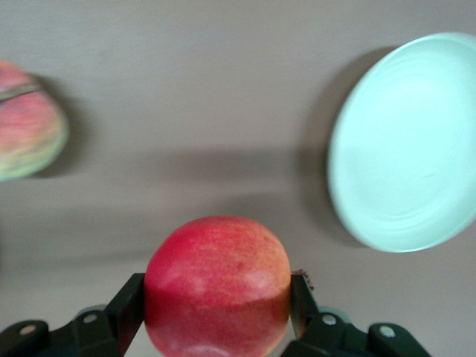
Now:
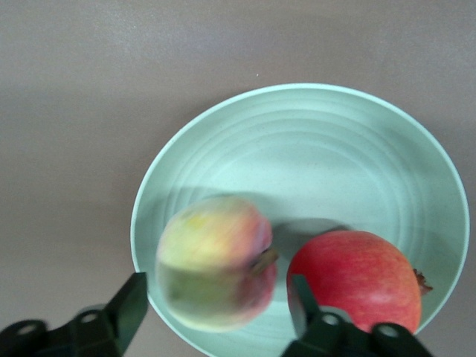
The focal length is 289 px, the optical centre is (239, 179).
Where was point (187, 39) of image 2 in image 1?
[354, 13]
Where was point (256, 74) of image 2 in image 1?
[393, 36]
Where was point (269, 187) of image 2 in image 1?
[401, 113]
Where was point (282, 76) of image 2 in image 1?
[407, 37]
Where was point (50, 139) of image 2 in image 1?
[250, 92]
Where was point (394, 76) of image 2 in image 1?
[464, 35]
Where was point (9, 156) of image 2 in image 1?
[214, 110]
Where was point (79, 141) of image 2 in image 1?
[273, 92]
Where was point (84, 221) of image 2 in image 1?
[269, 161]
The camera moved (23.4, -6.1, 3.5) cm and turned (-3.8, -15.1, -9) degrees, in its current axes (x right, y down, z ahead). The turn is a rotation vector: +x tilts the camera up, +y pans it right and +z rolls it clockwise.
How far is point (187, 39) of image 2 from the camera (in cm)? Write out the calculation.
Match in image 1: (354, 13)
Lens distortion: small
Without the rotation = (354, 13) rotated by (3.8, 15.1, 9) degrees = (498, -15)
Disparity in x = 498 − 187 = 311 px
Pixels from centre = 498 − 239 = 259 px
Depth = (focal length × move right − pixels from centre × move ahead) ÷ disparity = (289 × 23.4 − 259 × 3.5) ÷ 311 = (6762.6 − 906.5) ÷ 311 = 5856.1 ÷ 311 = 18.8 cm
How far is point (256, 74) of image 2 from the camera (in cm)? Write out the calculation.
Match in image 1: (393, 36)
Lens distortion: small
Without the rotation = (393, 36) rotated by (3.8, 15.1, 9) degrees = (550, 15)
Disparity in x = 550 − 256 = 294 px
Pixels from centre = 550 − 239 = 311 px
Depth = (focal length × move right − pixels from centre × move ahead) ÷ disparity = (289 × 23.4 − 311 × 3.5) ÷ 294 = (6762.6 − 1088.5) ÷ 294 = 5674.1 ÷ 294 = 19.3 cm
